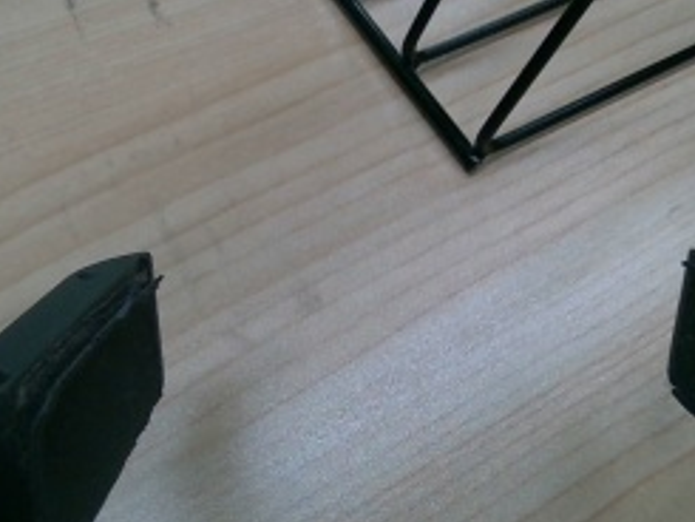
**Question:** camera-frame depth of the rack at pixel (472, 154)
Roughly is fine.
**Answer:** Depth: 15 centimetres.

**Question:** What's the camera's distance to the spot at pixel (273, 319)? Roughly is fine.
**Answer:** About 13 centimetres.

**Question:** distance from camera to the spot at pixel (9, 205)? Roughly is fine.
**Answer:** Estimated at 14 centimetres.

